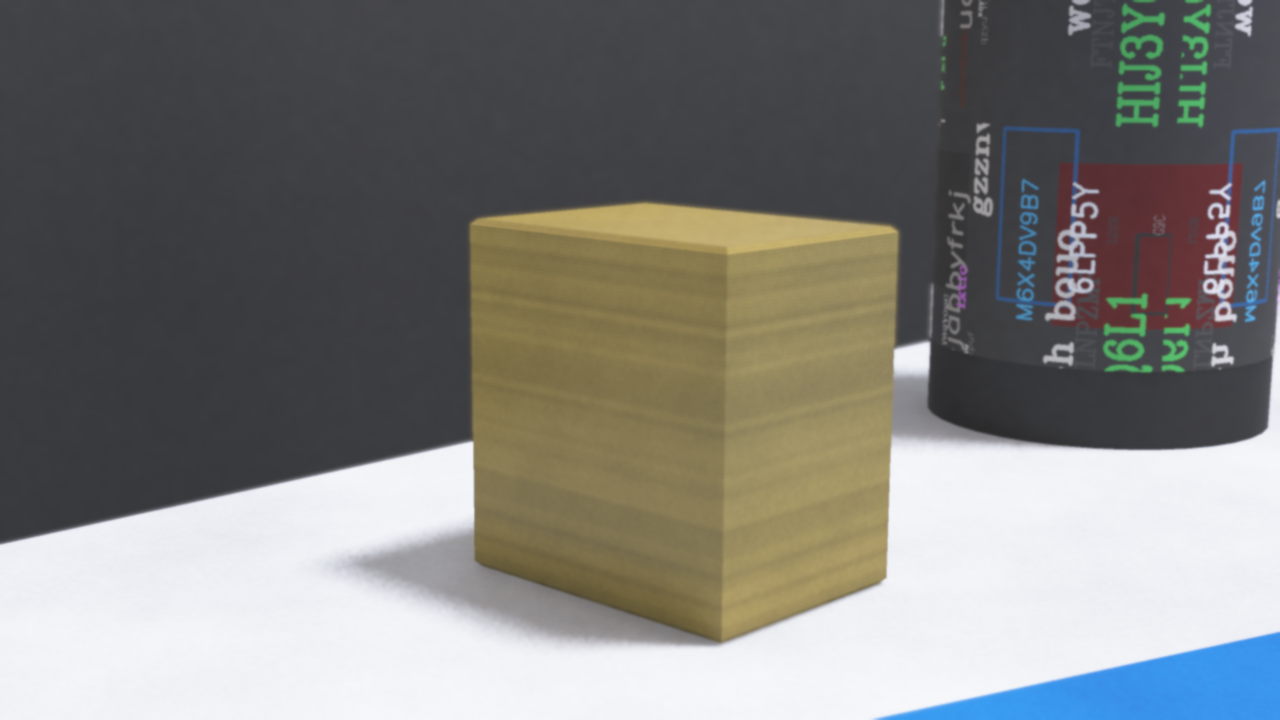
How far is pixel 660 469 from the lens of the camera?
217 millimetres

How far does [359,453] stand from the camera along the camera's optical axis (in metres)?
0.519

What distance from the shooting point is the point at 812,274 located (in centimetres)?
21.7

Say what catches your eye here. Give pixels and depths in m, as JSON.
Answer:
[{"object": "block", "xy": [684, 409], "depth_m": 0.213}]

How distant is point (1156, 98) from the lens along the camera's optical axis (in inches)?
12.02

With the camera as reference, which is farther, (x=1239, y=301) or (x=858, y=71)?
(x=858, y=71)

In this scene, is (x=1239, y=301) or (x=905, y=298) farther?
(x=905, y=298)

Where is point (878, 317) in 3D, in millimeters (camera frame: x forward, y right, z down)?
(229, 32, -6)

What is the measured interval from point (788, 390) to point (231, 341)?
296 mm

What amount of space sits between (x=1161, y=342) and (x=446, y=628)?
6.23 inches

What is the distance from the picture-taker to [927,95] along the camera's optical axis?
2.346ft

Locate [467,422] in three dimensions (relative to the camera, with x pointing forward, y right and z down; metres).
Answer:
(0.550, -0.056, 0.020)

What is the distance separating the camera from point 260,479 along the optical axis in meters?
0.494

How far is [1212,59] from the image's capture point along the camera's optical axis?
1.001 feet

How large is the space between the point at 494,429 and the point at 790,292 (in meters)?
0.050

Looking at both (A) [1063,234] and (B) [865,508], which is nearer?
(B) [865,508]

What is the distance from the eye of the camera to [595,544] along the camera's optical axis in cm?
22.7

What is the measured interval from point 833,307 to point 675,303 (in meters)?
0.023
